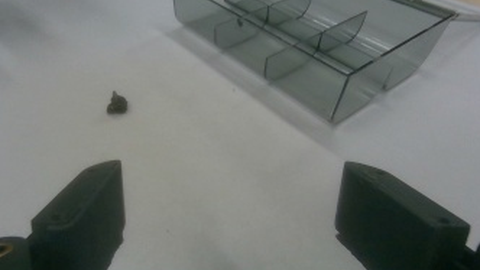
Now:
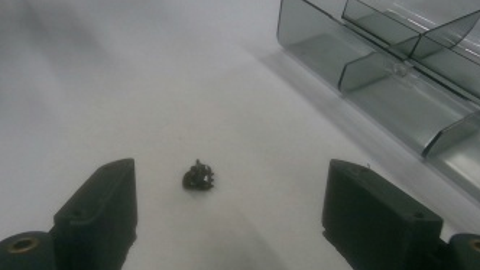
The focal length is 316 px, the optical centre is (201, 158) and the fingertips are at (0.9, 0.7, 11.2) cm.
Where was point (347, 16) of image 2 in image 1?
[228, 0]
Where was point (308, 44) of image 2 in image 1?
[201, 21]
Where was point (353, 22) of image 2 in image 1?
[233, 4]
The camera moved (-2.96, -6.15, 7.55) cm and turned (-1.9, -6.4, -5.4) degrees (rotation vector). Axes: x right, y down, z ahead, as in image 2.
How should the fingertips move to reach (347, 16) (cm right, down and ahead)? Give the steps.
In image 1: (228, 0)
Lens distortion: small
Without the rotation = (228, 0) rotated by (1.9, 6.4, 5.4) degrees = (281, -11)
Shift in x = 281 - 347 = -66 px
Pixels from centre = 281 - 201 = 80 px
Depth = (focal length × move right - pixels from centre × move ahead) / shift = (316 × (-2.96) - 80 × 7.55) / (-66) = (-935.36 - 604) / (-66) = -1539.36 / (-66) = 23.3 cm
Right of the camera ≈ 10.9 cm
Down from the camera ≈ -10.6 cm
Offset = (right, down, depth) - fingertips = (10.9, -10.6, 23.3) - (0.9, 0.7, 11.2) = (10.0, -11.3, 12.1) cm
Between the fingers? no
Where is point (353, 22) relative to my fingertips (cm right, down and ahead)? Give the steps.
In image 1: (233, 4)
Lens distortion: small
Without the rotation = (233, 4) rotated by (1.9, 6.4, 5.4) degrees = (286, -7)
Shift in x = 286 - 353 = -67 px
Pixels from centre = 286 - 201 = 85 px
Depth = (focal length × move right - pixels from centre × move ahead) / shift = (316 × (-2.96) - 85 × 7.55) / (-67) = (-935.36 - 641.75) / (-67) = -1577.11 / (-67) = 23.5 cm
Right of the camera ≈ 11.5 cm
Down from the camera ≈ -10.3 cm
Offset = (right, down, depth) - fingertips = (11.5, -10.3, 23.5) - (0.9, 0.7, 11.2) = (10.6, -11.0, 12.3) cm
Between the fingers? no
